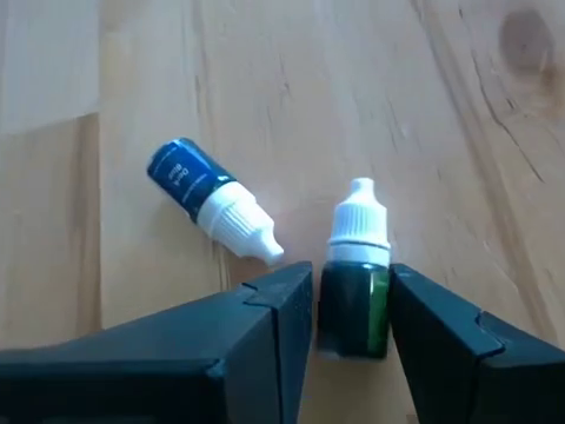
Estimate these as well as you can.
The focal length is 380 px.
Straight-line distance, the green dropper bottle at (x=356, y=289) to point (x=311, y=114): 6.4 centimeters.
Relative to the camera, the blue bottle at (x=197, y=186) sits at a depth of 11.2 centimeters.
Of the two, point (x=138, y=236) and the green dropper bottle at (x=356, y=289), the farther is point (x=138, y=236).
The distance from the camera to point (x=510, y=196) comes out to 10.8 centimeters.
From the lens, point (x=311, y=114) is about 13.1 centimeters away.
